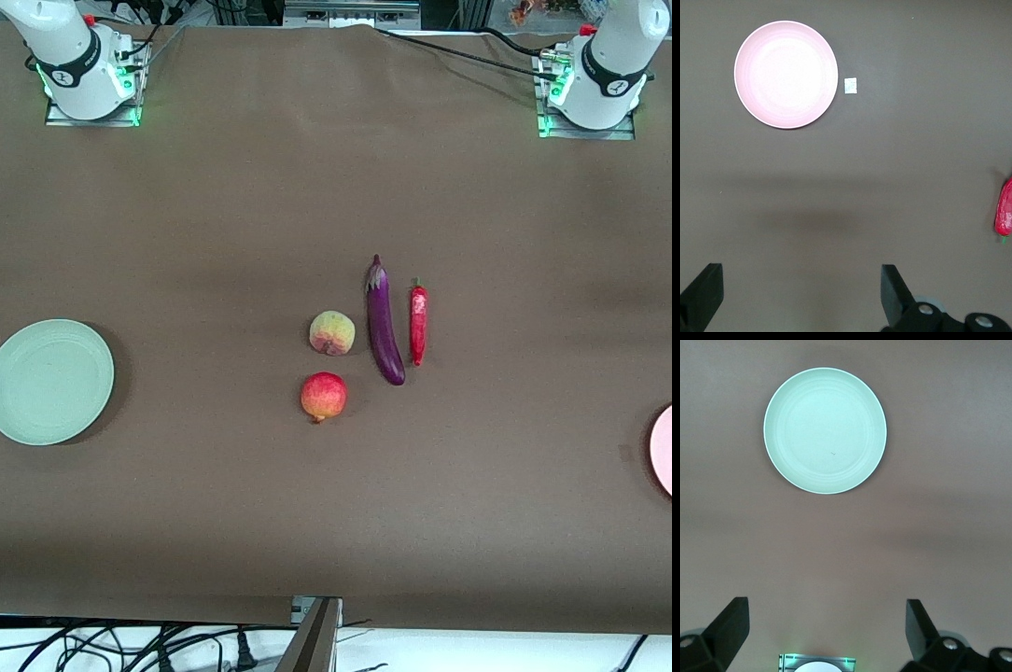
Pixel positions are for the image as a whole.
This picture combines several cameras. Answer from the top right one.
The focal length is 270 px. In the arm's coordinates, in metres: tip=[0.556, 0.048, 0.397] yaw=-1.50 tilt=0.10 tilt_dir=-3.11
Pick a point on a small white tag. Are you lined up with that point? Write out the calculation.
Small white tag: at (851, 85)
Going straight down, the gripper lands at: (815, 161)
Error right in the image ≈ 0.074 m
Error up in the image ≈ 0.153 m
Image right, in the arm's axes = (cos(yaw), sin(yaw)) = (cos(-1.50), sin(-1.50)) = (0.071, -0.997)
Image up, in the arm's axes = (-sin(yaw), cos(yaw)) = (0.997, 0.071)
Move = error right * image right + error up * image up = 0.074 * (0.071, -0.997) + 0.153 * (0.997, 0.071) = (0.158, -0.063) m
New position = tip + move = (0.556, 0.048) + (0.158, -0.063) = (0.714, -0.015) m
Length of the move = sqrt(0.158^2 + (-0.063)^2) = 0.170 m
Lined up (within 0.02 m)? 0.170 >= 0.02, so no
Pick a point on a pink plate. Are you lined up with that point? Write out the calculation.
Pink plate: at (785, 73)
Going straight down, the gripper lands at: (815, 161)
Error right in the image ≈ -0.056 m
Error up in the image ≈ 0.176 m
Image right, in the arm's axes = (cos(yaw), sin(yaw)) = (cos(-1.50), sin(-1.50)) = (0.071, -0.997)
Image up, in the arm's axes = (-sin(yaw), cos(yaw)) = (0.997, 0.071)
Move = error right * image right + error up * image up = -0.056 * (0.071, -0.997) + 0.176 * (0.997, 0.071) = (0.171, 0.068) m
New position = tip + move = (0.556, 0.048) + (0.171, 0.068) = (0.727, 0.116) m
Length of the move = sqrt(0.171^2 + 0.068^2) = 0.184 m
Lined up (within 0.02 m)? 0.184 >= 0.02, so no
